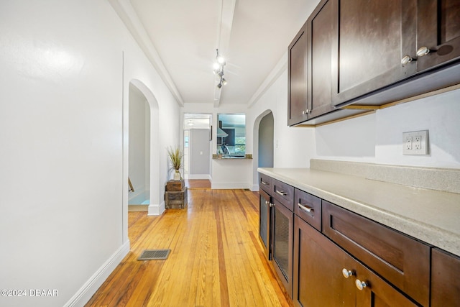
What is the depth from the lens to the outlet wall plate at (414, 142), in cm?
106.0
